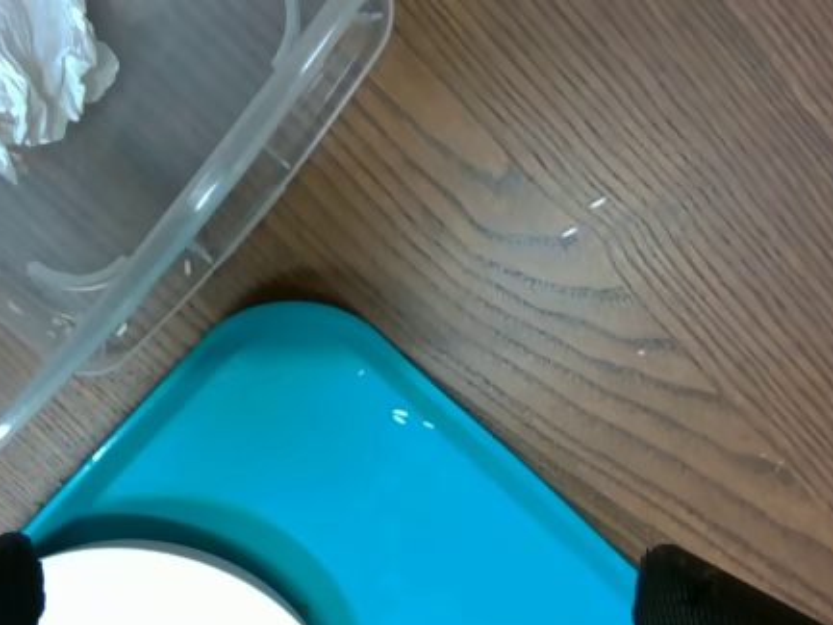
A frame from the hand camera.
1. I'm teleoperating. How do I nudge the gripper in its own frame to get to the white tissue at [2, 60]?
left: 102 mm, up: 68 mm and forward: 134 mm
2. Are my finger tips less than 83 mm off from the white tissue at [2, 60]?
no
